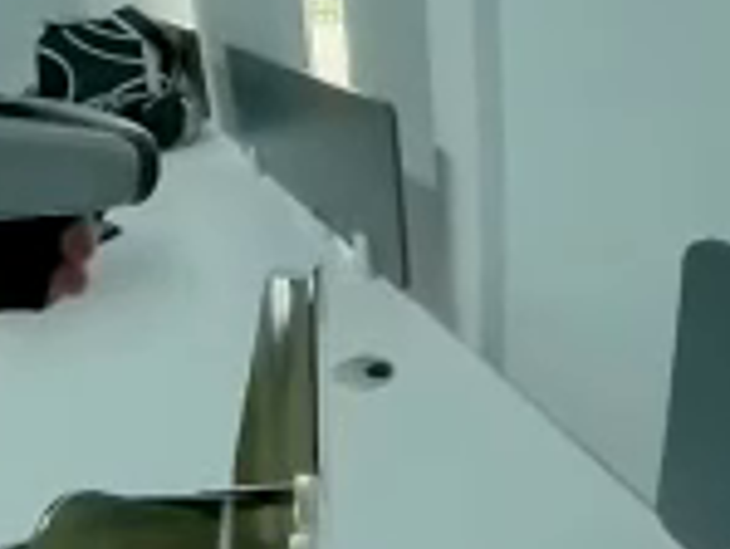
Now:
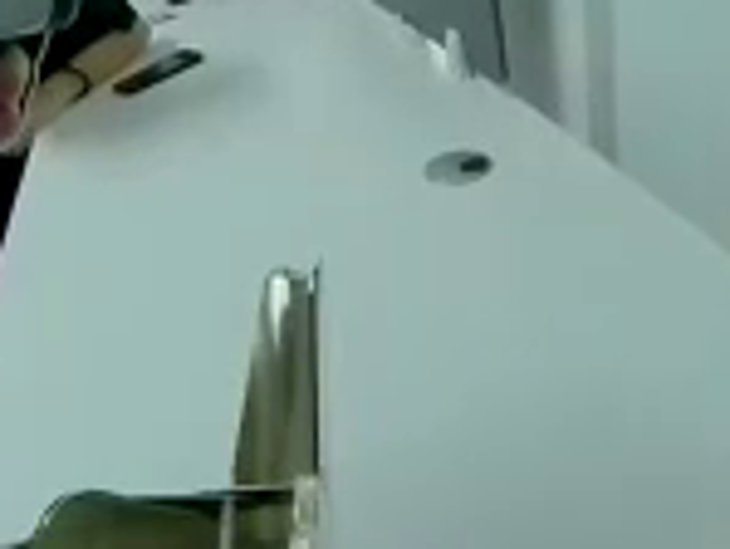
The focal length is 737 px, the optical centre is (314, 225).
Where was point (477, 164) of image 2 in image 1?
[382, 369]
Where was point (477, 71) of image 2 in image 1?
[381, 273]
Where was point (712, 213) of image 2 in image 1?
[586, 431]
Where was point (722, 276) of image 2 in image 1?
[595, 486]
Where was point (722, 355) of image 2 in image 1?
out of view
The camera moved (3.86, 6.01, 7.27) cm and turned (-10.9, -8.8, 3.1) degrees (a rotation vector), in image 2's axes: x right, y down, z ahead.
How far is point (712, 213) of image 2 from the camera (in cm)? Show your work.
Same point in image 1: (586, 431)
Lens distortion: too large to triangulate
Depth by eye ≈ 65.1 cm
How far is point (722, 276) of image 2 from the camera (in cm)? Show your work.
Same point in image 1: (595, 486)
Lens distortion: too large to triangulate
Depth by eye ≈ 48.4 cm
